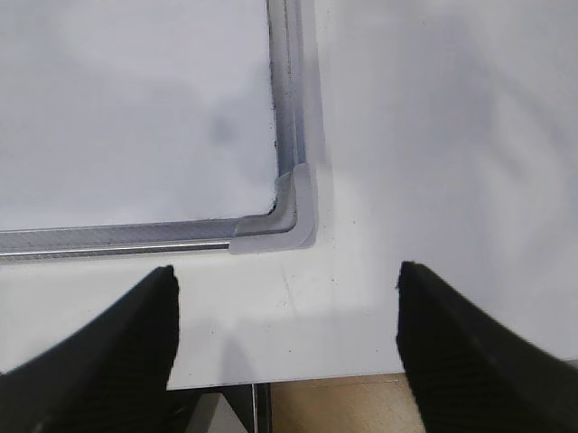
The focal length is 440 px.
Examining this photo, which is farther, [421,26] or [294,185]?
[421,26]

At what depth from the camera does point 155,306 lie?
0.100m

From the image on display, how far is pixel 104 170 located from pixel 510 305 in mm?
249

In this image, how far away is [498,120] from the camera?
27.7cm

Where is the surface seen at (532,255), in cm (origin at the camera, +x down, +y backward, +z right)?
(3.3, -26.5, 14.3)

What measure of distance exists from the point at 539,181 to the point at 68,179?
279mm

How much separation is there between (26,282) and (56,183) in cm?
5.9

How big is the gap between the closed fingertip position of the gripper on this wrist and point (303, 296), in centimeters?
14.0

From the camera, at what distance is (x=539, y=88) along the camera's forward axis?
0.282 meters

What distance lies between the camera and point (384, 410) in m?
0.950

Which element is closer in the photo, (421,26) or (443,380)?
(443,380)

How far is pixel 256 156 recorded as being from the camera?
0.261 metres

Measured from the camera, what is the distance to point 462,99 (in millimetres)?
279

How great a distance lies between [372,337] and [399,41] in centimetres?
18.5

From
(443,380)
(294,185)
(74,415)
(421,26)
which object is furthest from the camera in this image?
(421,26)

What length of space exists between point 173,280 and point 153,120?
0.173 meters

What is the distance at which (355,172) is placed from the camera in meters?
0.270

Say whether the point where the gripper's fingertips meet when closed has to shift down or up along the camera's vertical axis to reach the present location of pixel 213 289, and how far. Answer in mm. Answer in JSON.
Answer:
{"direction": "down", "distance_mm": 26}

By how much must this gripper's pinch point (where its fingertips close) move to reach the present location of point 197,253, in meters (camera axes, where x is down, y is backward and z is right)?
(0.004, -0.128, -0.052)

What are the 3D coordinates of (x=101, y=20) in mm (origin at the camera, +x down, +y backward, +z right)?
(-110, -274, -116)

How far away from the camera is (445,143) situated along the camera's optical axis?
0.900 ft

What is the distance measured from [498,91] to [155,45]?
8.46 inches

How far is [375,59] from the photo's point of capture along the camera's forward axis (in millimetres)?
282

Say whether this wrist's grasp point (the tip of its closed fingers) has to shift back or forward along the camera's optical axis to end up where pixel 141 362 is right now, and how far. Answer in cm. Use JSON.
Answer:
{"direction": "back", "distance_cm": 2.8}

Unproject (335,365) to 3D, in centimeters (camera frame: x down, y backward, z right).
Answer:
(9.4, -25.2, 2.5)

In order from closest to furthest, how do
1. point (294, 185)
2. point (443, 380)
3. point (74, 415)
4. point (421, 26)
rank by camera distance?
1. point (74, 415)
2. point (443, 380)
3. point (294, 185)
4. point (421, 26)

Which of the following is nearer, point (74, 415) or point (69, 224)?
point (74, 415)
